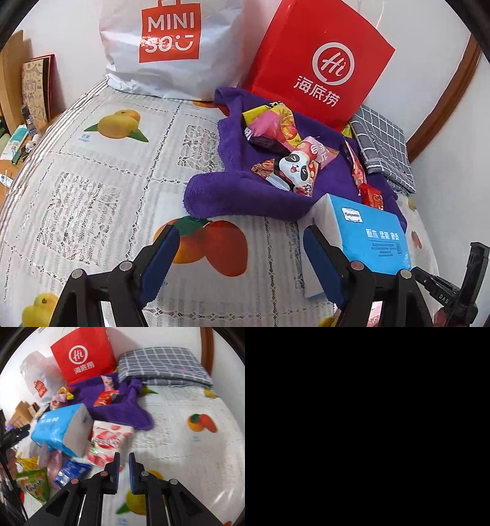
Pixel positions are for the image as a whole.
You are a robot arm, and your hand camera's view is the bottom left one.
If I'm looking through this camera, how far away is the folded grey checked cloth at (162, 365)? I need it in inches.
about 9.4 in
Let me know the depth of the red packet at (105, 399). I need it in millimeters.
about 200 mm
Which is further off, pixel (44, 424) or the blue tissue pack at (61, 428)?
pixel (44, 424)
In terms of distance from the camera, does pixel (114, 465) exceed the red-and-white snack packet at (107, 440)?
no
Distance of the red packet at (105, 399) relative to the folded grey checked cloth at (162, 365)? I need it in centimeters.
about 22.5 cm
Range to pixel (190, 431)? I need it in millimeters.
about 139 mm
